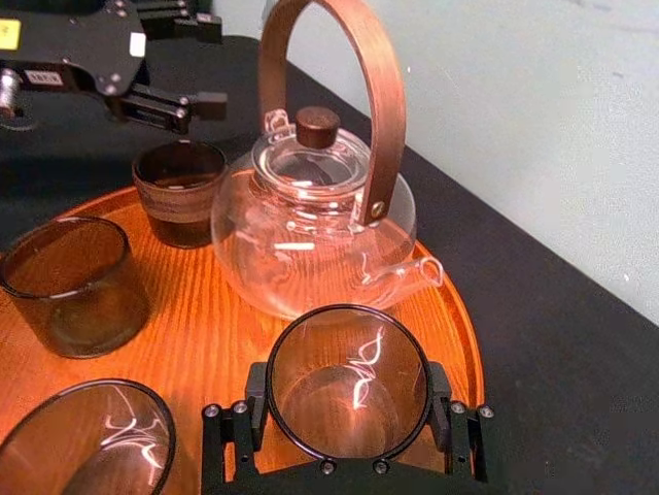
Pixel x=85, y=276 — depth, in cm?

27.8 centimetres

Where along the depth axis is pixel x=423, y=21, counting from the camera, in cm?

40.6 centimetres

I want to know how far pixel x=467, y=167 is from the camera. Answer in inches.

16.5 inches

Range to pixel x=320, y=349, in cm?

20.0 centimetres

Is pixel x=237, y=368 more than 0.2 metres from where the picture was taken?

Yes

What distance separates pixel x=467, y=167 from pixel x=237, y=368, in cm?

30.7 centimetres

